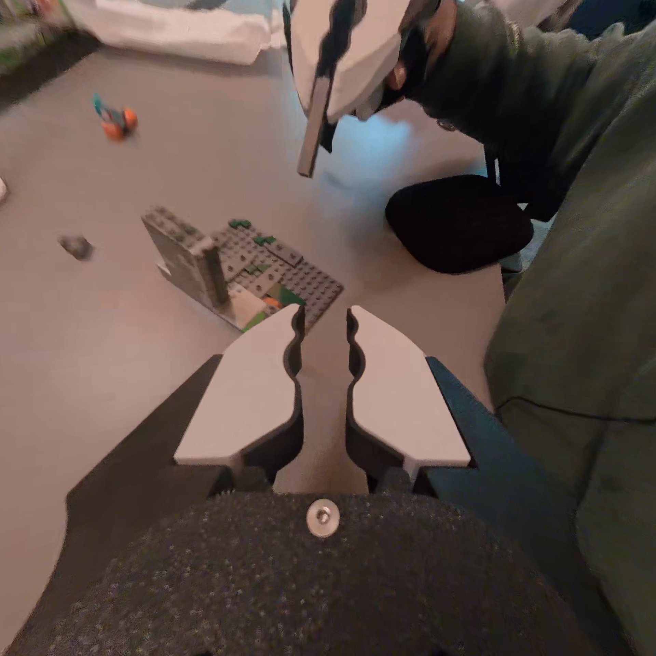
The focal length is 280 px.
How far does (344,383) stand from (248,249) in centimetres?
15.7

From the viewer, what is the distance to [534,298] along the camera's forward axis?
0.751 feet

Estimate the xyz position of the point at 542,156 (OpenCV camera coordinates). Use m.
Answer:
(0.244, -0.195, 0.312)

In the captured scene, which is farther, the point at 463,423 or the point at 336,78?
the point at 336,78

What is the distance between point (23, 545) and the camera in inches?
5.94

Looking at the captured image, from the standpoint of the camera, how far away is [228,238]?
0.269 m

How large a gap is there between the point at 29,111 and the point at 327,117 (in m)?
0.369

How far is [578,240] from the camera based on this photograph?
21.0cm

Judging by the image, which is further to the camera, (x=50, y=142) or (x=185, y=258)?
(x=50, y=142)

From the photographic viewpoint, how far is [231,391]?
79mm

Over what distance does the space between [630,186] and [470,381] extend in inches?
6.88

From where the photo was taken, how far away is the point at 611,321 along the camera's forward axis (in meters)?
0.174

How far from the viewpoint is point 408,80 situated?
184mm

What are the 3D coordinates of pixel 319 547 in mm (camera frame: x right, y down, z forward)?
(-1, 36, 45)

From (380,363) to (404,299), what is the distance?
7.80 inches

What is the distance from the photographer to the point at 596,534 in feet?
0.476

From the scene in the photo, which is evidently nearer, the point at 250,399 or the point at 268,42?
the point at 250,399

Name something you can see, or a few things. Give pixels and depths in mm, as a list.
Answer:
- counter (106,355): 203 mm
